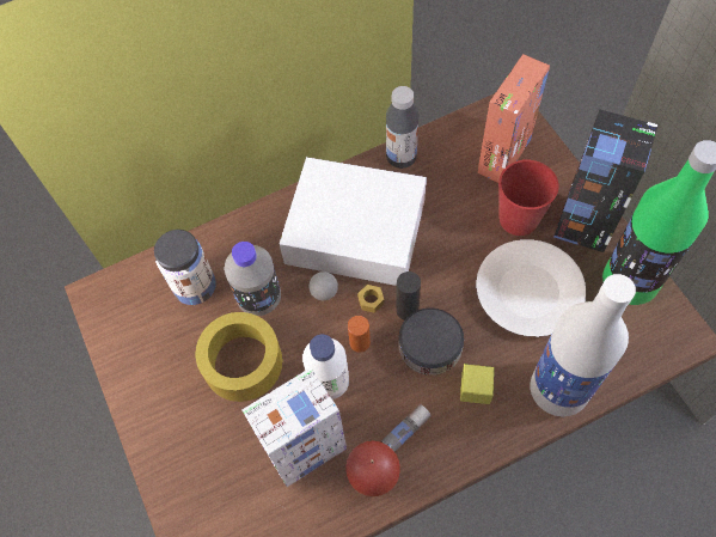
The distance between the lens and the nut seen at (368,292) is 43.3 inches.
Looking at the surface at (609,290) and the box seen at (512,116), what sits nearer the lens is the surface at (609,290).
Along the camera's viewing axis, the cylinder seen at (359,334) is 40.0 inches out.
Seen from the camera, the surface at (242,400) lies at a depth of 40.9 inches.
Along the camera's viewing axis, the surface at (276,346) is 40.4 inches out.
